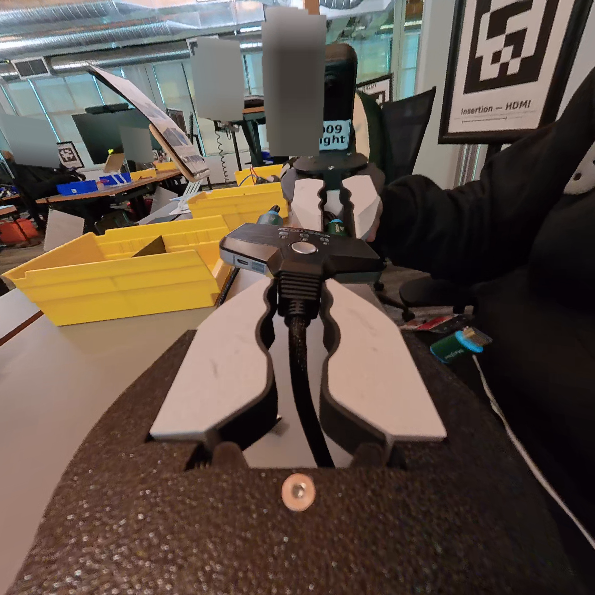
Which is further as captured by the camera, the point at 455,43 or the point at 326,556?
the point at 455,43

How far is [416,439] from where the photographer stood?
0.198 feet

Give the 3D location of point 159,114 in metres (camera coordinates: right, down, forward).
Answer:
(-0.581, -0.769, 1.183)

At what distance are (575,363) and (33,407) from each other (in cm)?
52.4

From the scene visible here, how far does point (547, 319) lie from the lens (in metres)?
0.251

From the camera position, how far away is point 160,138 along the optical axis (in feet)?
3.493

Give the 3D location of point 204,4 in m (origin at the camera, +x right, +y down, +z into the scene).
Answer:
(-1.402, -4.427, 4.291)

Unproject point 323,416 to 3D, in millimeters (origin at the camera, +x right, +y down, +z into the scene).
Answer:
(7, 34, 76)

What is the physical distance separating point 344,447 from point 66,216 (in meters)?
3.742

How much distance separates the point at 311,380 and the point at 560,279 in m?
0.251

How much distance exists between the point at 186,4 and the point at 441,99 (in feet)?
13.226

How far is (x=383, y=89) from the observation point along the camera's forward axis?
165.8 centimetres

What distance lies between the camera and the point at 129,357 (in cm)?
36.4

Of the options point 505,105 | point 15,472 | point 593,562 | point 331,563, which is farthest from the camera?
point 505,105

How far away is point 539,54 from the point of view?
44.9cm

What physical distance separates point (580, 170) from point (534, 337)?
155mm

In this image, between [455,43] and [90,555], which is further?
[455,43]

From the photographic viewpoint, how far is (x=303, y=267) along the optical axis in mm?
142

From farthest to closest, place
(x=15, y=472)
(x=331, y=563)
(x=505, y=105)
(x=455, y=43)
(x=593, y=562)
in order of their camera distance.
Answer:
(x=455, y=43)
(x=505, y=105)
(x=15, y=472)
(x=593, y=562)
(x=331, y=563)

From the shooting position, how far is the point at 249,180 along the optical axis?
1.485 meters

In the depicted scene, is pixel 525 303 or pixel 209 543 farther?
pixel 525 303

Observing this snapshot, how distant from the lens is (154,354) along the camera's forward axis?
1.186 ft

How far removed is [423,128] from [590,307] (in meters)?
1.125
